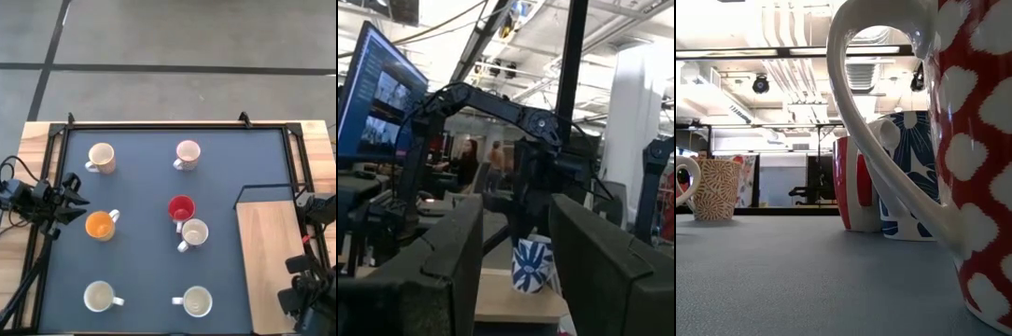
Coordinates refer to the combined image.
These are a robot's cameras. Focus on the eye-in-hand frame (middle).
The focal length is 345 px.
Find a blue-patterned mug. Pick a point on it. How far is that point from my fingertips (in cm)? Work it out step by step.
Where the fingertips would meet: at (518, 208), depth ≈ 11.0 cm
Blue-patterned mug: at (531, 265), depth ≈ 66.4 cm
Ahead = object depth - fingertip depth = 66.4 - 11.0 = 55.4 cm
Right of the fingertips ≈ 7.7 cm
Down from the fingertips ≈ 20.7 cm
Distance = √(ahead² + right² + down²) = √(55.4² + 7.7² + 20.7²) = 59.6 cm
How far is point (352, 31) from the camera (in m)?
4.569
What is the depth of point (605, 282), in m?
0.066
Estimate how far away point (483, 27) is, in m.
2.825
